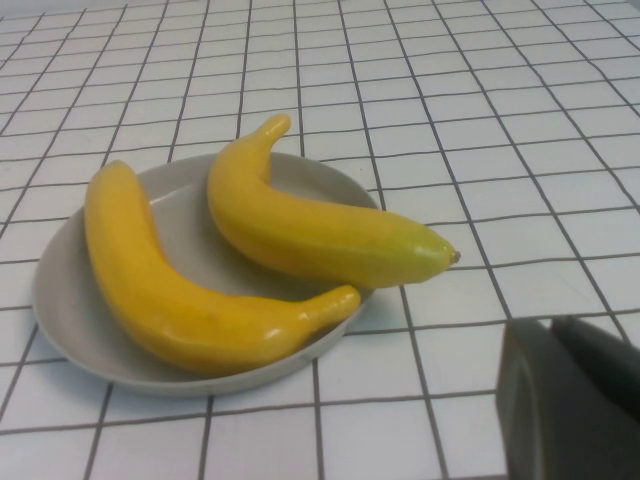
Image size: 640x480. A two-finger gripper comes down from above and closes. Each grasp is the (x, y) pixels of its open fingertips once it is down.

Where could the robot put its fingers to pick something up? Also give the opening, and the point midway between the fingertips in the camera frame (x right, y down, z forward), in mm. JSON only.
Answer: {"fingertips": [[72, 316], [203, 263]], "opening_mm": 73, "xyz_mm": [-96, 20, 329]}

